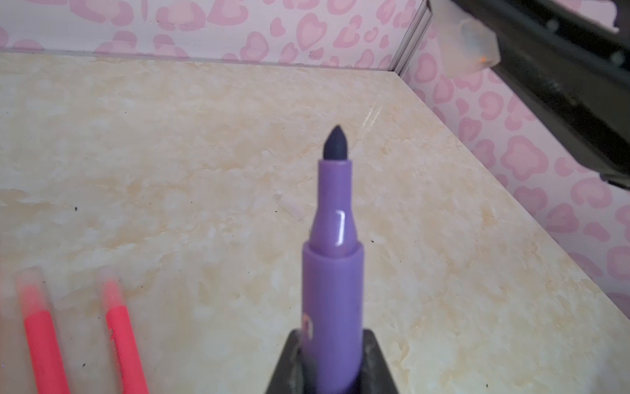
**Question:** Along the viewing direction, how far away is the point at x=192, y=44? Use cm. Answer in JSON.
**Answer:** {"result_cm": 54.5}

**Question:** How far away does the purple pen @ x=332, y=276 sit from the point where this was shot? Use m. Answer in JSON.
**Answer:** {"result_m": 0.070}

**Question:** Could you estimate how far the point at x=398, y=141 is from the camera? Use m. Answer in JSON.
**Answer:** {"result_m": 0.595}

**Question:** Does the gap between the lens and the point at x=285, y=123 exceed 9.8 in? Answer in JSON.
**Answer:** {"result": true}

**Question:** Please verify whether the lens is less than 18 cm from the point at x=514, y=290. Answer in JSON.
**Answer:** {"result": false}

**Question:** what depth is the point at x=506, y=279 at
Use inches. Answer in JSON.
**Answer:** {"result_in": 18.3}

